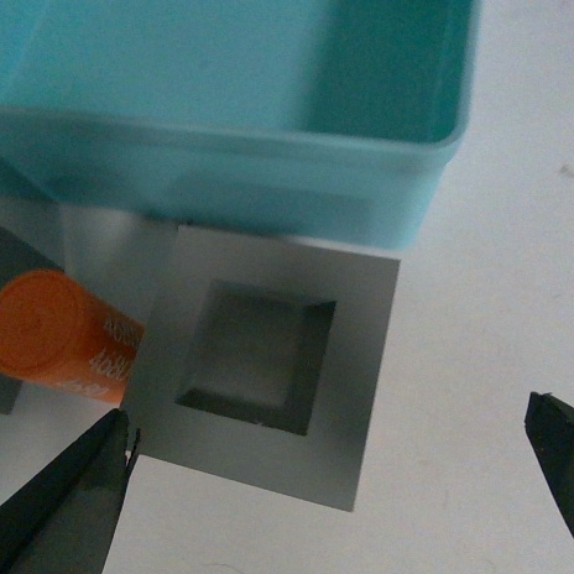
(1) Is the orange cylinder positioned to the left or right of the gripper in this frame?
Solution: Left.
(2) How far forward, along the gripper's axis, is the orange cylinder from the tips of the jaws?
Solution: 3.5 inches.
